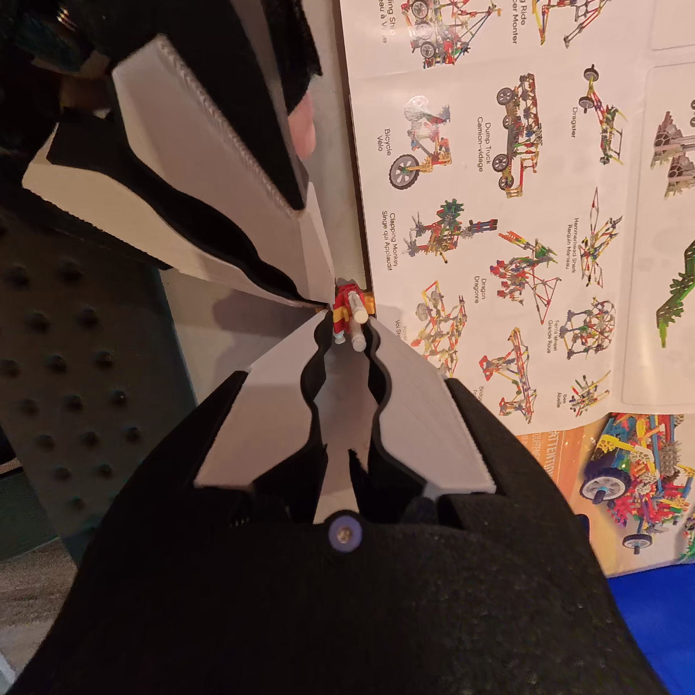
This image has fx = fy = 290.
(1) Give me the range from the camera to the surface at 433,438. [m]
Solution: 0.074 meters.
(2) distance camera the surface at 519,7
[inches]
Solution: I'd estimate 4.9 inches.
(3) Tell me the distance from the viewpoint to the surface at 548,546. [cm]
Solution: It's about 5.4 centimeters away.
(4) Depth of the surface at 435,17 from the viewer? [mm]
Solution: Around 123 millimeters.
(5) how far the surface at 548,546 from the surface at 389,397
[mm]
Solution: I'd say 46 millimeters.
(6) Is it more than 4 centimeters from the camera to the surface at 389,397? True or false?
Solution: true
